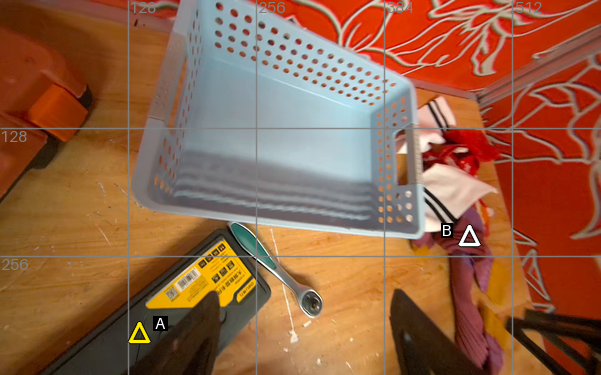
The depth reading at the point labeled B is 333 mm.
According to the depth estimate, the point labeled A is 176 mm from the camera.
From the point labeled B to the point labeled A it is 431 mm.
